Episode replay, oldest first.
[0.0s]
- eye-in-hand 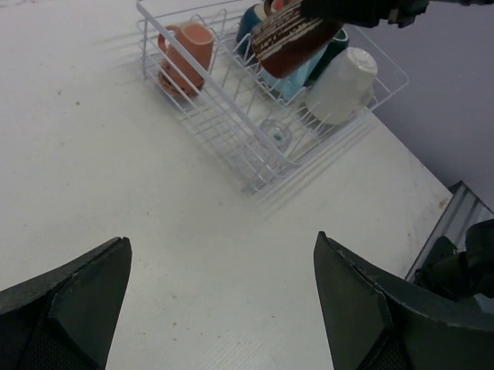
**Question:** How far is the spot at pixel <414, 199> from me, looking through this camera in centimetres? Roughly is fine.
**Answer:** approximately 68 cm

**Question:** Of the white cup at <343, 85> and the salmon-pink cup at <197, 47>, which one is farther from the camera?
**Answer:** the white cup

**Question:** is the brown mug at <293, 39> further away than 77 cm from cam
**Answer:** no

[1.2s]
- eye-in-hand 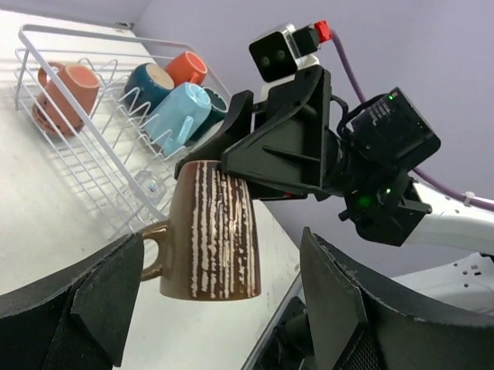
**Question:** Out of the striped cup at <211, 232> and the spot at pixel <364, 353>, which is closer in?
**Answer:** the spot at pixel <364, 353>

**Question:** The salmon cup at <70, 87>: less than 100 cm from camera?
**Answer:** yes

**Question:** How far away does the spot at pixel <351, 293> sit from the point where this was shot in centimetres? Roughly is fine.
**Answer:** approximately 9 cm

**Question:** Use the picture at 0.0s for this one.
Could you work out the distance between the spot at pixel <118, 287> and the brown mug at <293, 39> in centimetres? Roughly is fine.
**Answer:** approximately 31 cm

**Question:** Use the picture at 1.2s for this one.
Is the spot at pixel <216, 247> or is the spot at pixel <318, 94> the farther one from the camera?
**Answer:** the spot at pixel <318, 94>

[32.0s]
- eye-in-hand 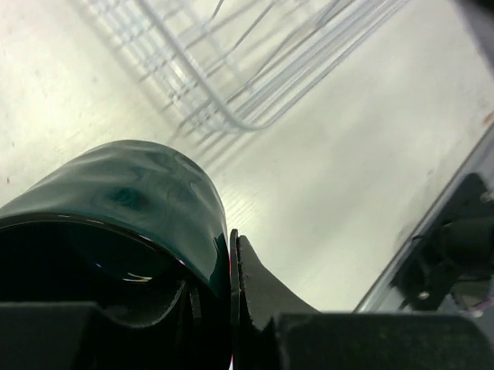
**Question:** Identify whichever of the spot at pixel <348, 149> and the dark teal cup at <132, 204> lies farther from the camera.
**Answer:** the spot at pixel <348, 149>

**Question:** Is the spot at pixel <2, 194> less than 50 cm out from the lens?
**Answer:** yes

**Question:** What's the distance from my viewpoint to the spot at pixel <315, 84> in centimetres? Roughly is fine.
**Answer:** approximately 38 cm

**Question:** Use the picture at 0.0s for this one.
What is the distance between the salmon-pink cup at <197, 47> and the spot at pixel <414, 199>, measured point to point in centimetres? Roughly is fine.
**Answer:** approximately 49 cm

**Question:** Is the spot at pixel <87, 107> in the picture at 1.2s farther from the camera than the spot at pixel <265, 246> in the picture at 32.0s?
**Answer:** yes

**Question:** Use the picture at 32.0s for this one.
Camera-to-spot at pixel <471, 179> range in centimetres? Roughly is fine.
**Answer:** approximately 47 cm

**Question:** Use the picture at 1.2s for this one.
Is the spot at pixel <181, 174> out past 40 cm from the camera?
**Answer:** no

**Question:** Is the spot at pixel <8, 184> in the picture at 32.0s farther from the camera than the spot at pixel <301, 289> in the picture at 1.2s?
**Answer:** no

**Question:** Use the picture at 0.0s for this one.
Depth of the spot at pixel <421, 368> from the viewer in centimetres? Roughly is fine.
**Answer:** approximately 7 cm

